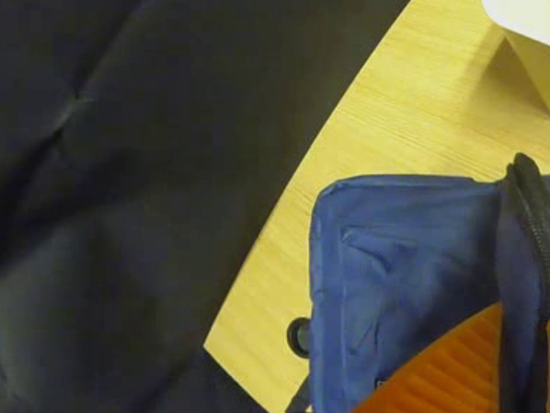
(1) Which one is deeper in the image, the schoolbag @ (395, 272) or the spot at (273, 267)?
A: the spot at (273, 267)
B: the schoolbag @ (395, 272)
Solution: A
(2) Which one is deeper in the image, the wooden table @ (395, 113) or the spot at (502, 376)?
A: the spot at (502, 376)
B: the wooden table @ (395, 113)
Solution: B
(3) Which one is deeper in the image, the spot at (363, 227) or the spot at (303, 205)?
A: the spot at (303, 205)
B: the spot at (363, 227)
Solution: A
(4) Which one is deeper in the image, the spot at (350, 322) or the spot at (147, 265)?
A: the spot at (147, 265)
B: the spot at (350, 322)
Solution: A
(5) what depth is the spot at (312, 86) at
A: 25.3 centimeters
B: 48.9 centimeters
Solution: B
